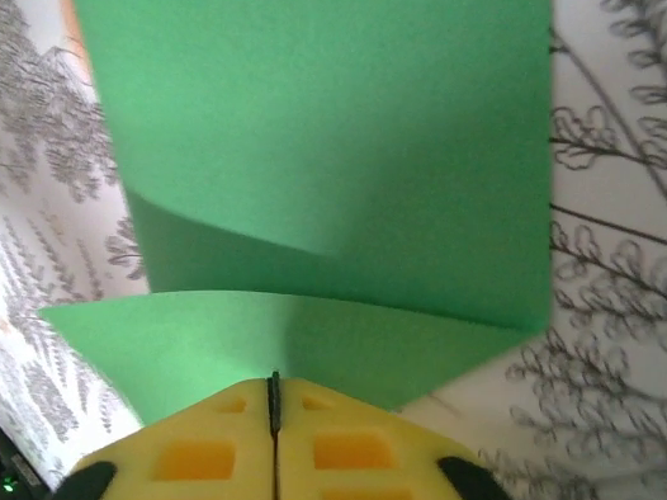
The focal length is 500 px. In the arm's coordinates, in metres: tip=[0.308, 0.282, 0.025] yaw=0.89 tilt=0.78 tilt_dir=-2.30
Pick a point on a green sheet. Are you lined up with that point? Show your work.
Green sheet: at (322, 80)
Spot straight below the gripper: (307, 377)
Offset right in the picture ≈ 0.000 m
Offset up in the picture ≈ 0.058 m
Picture right, in the arm's axes = (cos(yaw), sin(yaw)) = (cos(0.89), sin(0.89)) = (0.629, 0.777)
Picture up, in the arm's axes = (-sin(yaw), cos(yaw)) = (-0.777, 0.629)
Move = offset right × picture right + offset up × picture up = 0.000 × (0.629, 0.777) + 0.058 × (-0.777, 0.629) = (-0.045, 0.036) m
Target = tip + move = (0.308, 0.282) + (-0.045, 0.036) = (0.263, 0.318) m
Distance to move = √((-0.045)² + 0.036²) = 0.058 m
Lined up (within 0.02 m)? 0.058 ≥ 0.02, so no
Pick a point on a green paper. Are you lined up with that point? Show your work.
Green paper: at (173, 348)
Spot straight below the gripper: (307, 377)
Offset right in the picture ≈ -0.035 m
Offset up in the picture ≈ -0.006 m (measured parallel to the ground, though from here the point appears above the landing spot)
Picture right, in the arm's axes = (cos(yaw), sin(yaw)) = (cos(0.89), sin(0.89)) = (0.629, 0.777)
Picture up, in the arm's axes = (-sin(yaw), cos(yaw)) = (-0.777, 0.629)
Move = offset right × picture right + offset up × picture up = -0.035 × (0.629, 0.777) + (-0.006) × (-0.777, 0.629) = (-0.017, -0.031) m
Target = tip + move = (0.308, 0.282) + (-0.017, -0.031) = (0.291, 0.251) m
Distance to move = √((-0.017)² + (-0.031)²) = 0.035 m
Lined up (within 0.02 m)? 0.035 ≥ 0.02, so no
